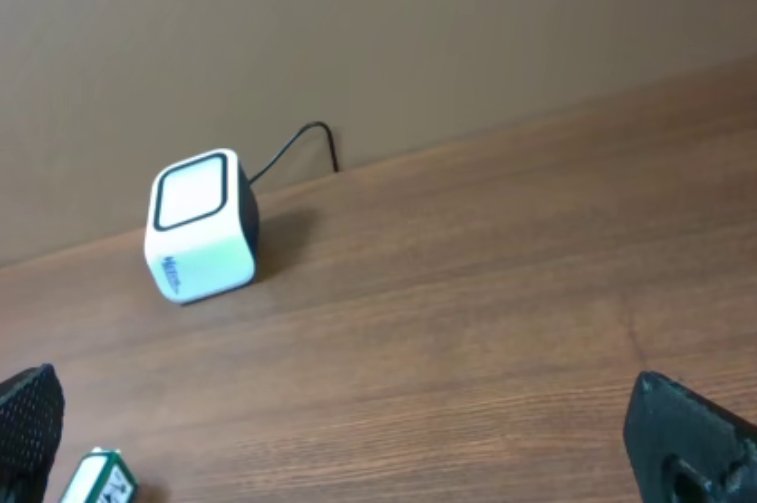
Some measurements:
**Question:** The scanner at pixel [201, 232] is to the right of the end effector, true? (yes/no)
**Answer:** no

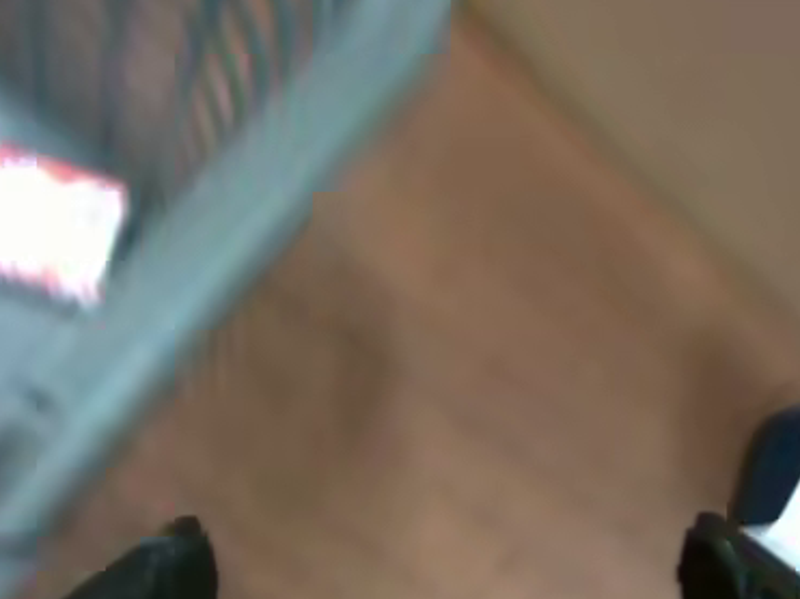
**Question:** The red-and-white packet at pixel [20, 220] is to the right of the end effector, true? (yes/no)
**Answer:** no

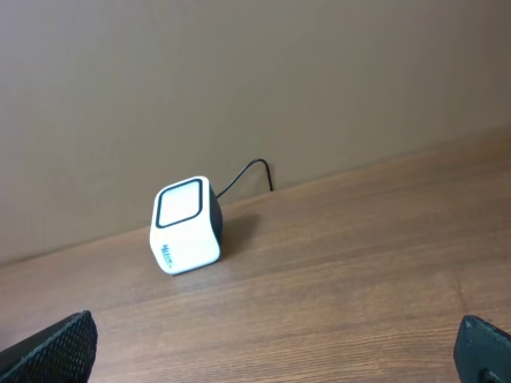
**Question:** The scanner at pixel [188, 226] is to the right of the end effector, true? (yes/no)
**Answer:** no

